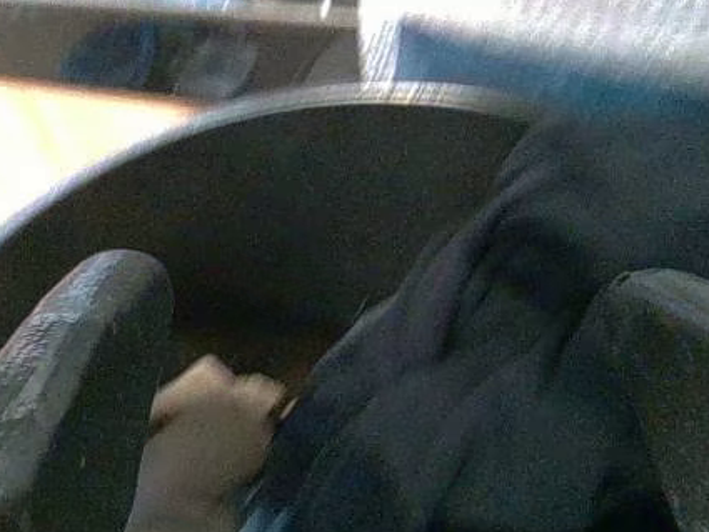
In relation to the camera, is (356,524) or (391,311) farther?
(391,311)

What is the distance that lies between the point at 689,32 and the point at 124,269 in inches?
8.70

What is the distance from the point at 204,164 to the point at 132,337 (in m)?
0.202

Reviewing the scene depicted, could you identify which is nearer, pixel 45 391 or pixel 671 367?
pixel 45 391

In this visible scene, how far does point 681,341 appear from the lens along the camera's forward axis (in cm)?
8.5

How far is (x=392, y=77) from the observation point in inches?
13.68

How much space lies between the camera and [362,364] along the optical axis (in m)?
0.257

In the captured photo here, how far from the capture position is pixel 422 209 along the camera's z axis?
0.319 meters

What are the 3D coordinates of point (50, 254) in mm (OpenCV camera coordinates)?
(-115, -4, 251)

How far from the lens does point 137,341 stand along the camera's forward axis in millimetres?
91

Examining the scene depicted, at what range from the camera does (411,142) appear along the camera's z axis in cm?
30.0

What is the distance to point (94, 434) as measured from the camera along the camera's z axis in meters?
0.071

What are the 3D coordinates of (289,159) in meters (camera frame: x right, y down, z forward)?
(-0.029, -0.048, 0.300)

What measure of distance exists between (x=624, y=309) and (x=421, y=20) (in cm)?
23.0

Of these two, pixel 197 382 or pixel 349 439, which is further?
pixel 197 382

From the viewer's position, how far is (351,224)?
0.329 meters

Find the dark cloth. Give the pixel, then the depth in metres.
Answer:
(391, 307), 0.266 metres

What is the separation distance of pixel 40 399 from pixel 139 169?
0.704 feet
